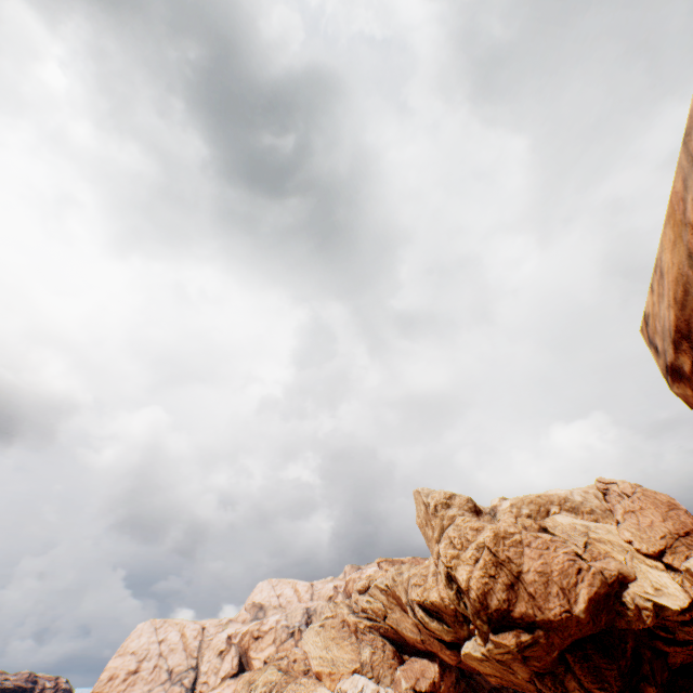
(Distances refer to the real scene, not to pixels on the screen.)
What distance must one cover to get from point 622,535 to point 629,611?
12020mm

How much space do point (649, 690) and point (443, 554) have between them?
97.6ft

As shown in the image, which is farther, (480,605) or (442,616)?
(442,616)

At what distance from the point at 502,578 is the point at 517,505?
18285 mm

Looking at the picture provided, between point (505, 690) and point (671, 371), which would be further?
point (505, 690)

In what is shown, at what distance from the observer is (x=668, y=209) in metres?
3.49

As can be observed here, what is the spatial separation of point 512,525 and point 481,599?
14.3 m

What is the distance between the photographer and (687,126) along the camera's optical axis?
2.90 metres

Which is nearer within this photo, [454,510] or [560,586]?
[560,586]

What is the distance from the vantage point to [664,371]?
4.14 meters

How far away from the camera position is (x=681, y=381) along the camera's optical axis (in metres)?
3.73

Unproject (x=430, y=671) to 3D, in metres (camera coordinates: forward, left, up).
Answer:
(73.62, -17.83, -69.14)

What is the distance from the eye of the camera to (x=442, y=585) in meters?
69.8

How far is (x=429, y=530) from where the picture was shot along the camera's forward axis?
71688 millimetres

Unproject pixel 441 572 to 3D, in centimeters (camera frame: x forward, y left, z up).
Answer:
(5822, -1592, -3793)

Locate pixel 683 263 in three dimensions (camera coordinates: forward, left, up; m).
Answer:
(3.25, -3.17, 0.78)

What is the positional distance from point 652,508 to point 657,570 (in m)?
10.0

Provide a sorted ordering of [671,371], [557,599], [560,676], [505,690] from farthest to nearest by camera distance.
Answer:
1. [505,690]
2. [560,676]
3. [557,599]
4. [671,371]

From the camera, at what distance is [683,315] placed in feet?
11.2

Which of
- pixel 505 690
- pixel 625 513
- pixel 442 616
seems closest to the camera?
pixel 625 513

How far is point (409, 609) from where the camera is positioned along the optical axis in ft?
246

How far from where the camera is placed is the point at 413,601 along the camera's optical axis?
2921 inches

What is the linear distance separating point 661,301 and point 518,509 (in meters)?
74.8
